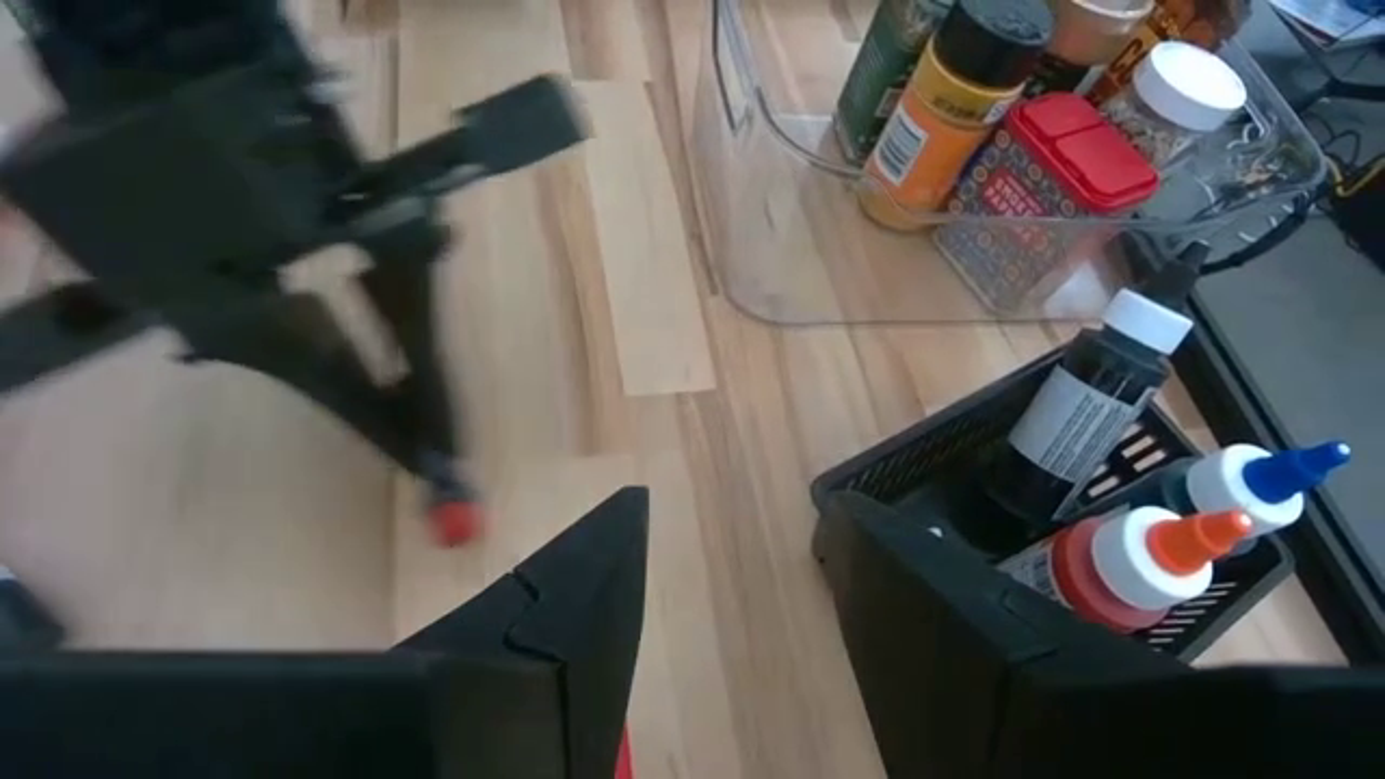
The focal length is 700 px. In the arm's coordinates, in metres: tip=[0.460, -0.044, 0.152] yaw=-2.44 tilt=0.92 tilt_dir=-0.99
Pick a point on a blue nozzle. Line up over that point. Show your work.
Blue nozzle: at (1290, 472)
Where the gripper would land: (640, 682)
Gap right in the picture ≈ 0.178 m
Gap up in the picture ≈ 0.046 m
Picture right, in the arm's axes = (cos(yaw), sin(yaw)) = (cos(-2.44), sin(-2.44)) = (-0.764, -0.645)
Picture up, in the arm's axes = (-sin(yaw), cos(yaw)) = (0.645, -0.764)
Move = gap right × picture right + gap up × picture up = 0.178 × (-0.764, -0.645) + 0.046 × (0.645, -0.764) = (-0.106, -0.150) m
Goal = tip + move = (0.460, -0.044) + (-0.106, -0.150) = (0.354, -0.194) m
Distance to move = √((-0.106)² + (-0.150)²) = 0.184 m
Lined up before the move (within 0.02 m)? 0.184 ≥ 0.02, so no
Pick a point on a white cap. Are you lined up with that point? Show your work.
White cap: at (1191, 85)
Where the gripper would land: (640, 682)
Gap right in the picture ≈ 0.215 m
Gap up in the picture ≈ 0.228 m
Picture right, in the arm's axes = (cos(yaw), sin(yaw)) = (cos(-2.44), sin(-2.44)) = (-0.764, -0.645)
Picture up, in the arm's axes = (-sin(yaw), cos(yaw)) = (0.645, -0.764)
Move = gap right × picture right + gap up × picture up = 0.215 × (-0.764, -0.645) + 0.228 × (0.645, -0.764) = (-0.017, -0.313) m
Goal = tip + move = (0.460, -0.044) + (-0.017, -0.313) = (0.443, -0.357) m
Distance to move = √((-0.017)² + (-0.313)²) = 0.313 m
Lined up (within 0.02 m)? 0.313 ≥ 0.02, so no
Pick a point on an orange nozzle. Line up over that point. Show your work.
Orange nozzle: at (1191, 539)
Where the gripper would land: (640, 682)
Gap right in the picture ≈ 0.136 m
Gap up in the picture ≈ 0.023 m
Picture right, in the arm's axes = (cos(yaw), sin(yaw)) = (cos(-2.44), sin(-2.44)) = (-0.764, -0.645)
Picture up, in the arm's axes = (-sin(yaw), cos(yaw)) = (0.645, -0.764)
Move = gap right × picture right + gap up × picture up = 0.136 × (-0.764, -0.645) + 0.023 × (0.645, -0.764) = (-0.089, -0.105) m
Goal = tip + move = (0.460, -0.044) + (-0.089, -0.105) = (0.371, -0.149) m
Distance to move = √((-0.089)² + (-0.105)²) = 0.138 m
Lined up before the move (within 0.02 m)? 0.138 ≥ 0.02, so no
